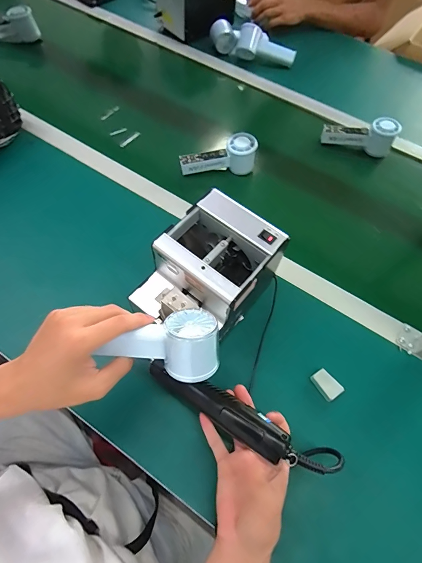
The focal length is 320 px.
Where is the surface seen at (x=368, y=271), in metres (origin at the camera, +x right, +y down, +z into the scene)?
(0.471, -0.030, 0.968)

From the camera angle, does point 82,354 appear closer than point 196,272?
Yes

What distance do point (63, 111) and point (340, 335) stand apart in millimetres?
1100

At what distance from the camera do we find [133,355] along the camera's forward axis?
341 mm

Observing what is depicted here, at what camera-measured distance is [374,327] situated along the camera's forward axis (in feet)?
1.685

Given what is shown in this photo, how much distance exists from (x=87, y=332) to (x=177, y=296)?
0.131 meters

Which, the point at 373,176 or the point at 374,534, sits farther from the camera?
the point at 373,176

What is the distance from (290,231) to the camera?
3.155ft

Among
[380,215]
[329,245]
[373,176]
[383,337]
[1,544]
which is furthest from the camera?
[329,245]

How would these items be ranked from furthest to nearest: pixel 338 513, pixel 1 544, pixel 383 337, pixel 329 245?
pixel 329 245 > pixel 383 337 > pixel 338 513 > pixel 1 544

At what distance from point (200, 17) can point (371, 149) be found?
1.878 ft

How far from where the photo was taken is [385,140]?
685 mm

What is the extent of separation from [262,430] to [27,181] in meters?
0.601

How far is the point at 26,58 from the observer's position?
0.889 meters

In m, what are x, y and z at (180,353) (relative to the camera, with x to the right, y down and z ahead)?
(-0.032, 0.075, 0.337)

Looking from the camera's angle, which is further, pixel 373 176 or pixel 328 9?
pixel 328 9

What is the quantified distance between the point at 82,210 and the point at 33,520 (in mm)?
492

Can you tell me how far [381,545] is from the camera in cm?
40.5

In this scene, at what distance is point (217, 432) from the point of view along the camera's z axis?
0.402 m

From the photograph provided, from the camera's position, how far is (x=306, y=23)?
919mm

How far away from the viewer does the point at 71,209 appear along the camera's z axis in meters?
0.626

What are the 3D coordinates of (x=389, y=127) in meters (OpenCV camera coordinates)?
(0.367, -0.317, 0.665)

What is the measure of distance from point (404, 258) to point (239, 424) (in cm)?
76.0
